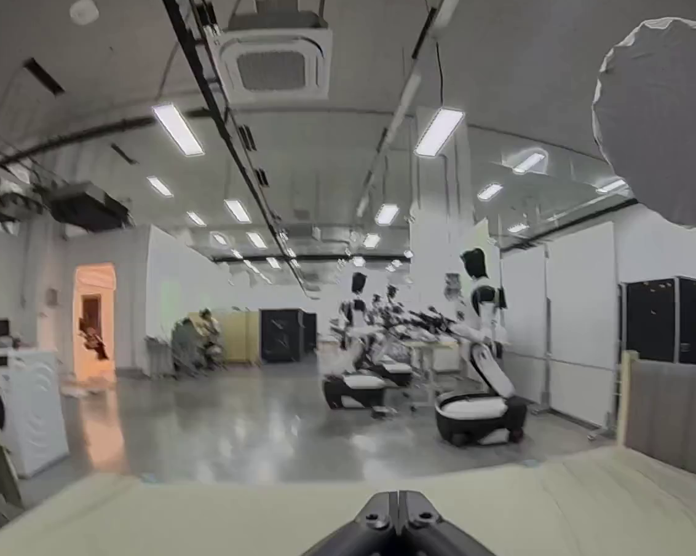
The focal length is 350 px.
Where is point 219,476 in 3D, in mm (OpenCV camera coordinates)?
(-890, 1253, 1957)

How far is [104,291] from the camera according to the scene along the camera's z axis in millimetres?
6573

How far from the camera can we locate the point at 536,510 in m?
0.648

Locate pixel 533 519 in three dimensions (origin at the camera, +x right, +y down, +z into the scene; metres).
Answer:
(0.435, 0.566, 0.609)

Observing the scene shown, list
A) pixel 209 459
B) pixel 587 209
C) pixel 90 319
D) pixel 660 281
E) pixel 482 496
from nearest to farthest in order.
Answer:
pixel 482 496
pixel 209 459
pixel 660 281
pixel 90 319
pixel 587 209

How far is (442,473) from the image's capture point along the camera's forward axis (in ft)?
6.214

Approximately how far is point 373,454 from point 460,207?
505.3cm

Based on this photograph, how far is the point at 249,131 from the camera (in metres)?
7.062

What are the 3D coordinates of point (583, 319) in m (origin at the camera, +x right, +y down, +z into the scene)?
(2.047, 0.291, 2.570)

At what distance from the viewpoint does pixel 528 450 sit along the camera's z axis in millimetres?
2078

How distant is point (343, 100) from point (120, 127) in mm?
3872

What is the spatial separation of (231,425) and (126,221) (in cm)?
561.0

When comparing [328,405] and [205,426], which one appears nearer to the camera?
[205,426]

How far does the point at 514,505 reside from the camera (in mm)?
692

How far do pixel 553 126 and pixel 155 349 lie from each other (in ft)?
30.160

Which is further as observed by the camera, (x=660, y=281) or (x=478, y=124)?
(x=478, y=124)

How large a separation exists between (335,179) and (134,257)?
5249 mm

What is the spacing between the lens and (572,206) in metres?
8.455

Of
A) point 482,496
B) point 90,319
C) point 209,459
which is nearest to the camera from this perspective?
point 482,496

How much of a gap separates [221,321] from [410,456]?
251.05 inches

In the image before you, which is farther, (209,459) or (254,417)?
(254,417)

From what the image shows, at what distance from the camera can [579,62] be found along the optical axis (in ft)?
13.568

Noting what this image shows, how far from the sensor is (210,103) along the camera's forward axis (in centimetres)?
380.2
